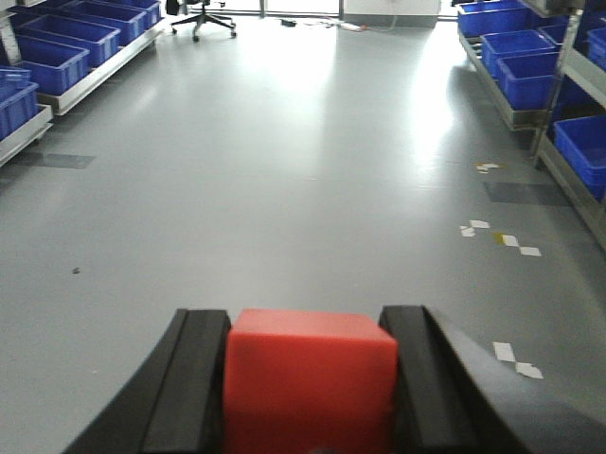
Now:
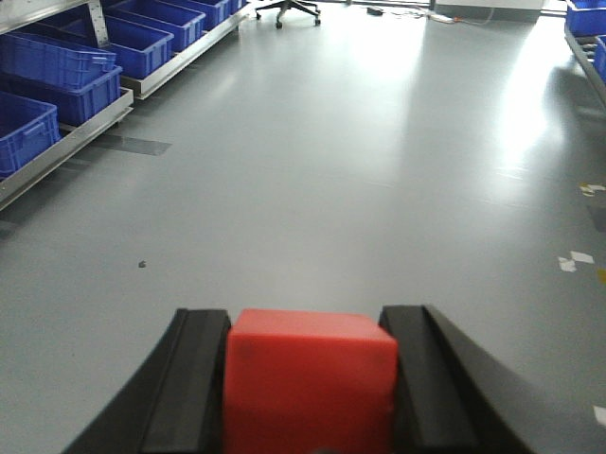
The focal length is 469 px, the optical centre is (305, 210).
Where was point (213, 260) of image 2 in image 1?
[149, 261]
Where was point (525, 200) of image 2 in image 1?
[432, 181]
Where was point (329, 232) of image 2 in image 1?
[260, 224]
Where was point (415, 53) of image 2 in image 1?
[328, 59]
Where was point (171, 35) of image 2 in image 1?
[87, 51]
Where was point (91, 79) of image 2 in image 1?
[6, 97]
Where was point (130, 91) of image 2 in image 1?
[48, 107]
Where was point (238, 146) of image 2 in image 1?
[164, 153]
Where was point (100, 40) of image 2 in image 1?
[12, 58]
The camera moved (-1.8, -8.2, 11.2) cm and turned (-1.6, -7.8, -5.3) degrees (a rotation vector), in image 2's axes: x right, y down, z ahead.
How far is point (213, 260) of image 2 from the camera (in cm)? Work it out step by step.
In image 1: (149, 261)
Lens distortion: small
Corrected for the turn = (149, 261) rotated by (1.6, 7.8, 5.3) degrees = (214, 235)
Shift in y = 235 - 260 = -25 px
Pixels from centre = 235 - 210 = 25 px
Depth = (focal length · move down - pixels from centre · move ahead) / shift = (469 · (-8.2) - 25 · 11.2) / (-25) = (-3845.8 - 280) / (-25) = -4125.8 / (-25) = 165.0 cm
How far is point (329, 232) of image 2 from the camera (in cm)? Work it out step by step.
In image 1: (260, 224)
Lens distortion: small
Corrected for the turn = (260, 224) rotated by (1.6, 7.8, 5.3) degrees = (323, 210)
Shift in y = 210 - 232 = -22 px
Pixels from centre = 210 - 210 = 0 px
Depth = (focal length · move down - pixels from centre · move ahead) / shift = (469 · (-8.2) - 0 · 11.2) / (-22) = (-3845.8 - 0) / (-22) = -3845.8 / (-22) = 174.8 cm
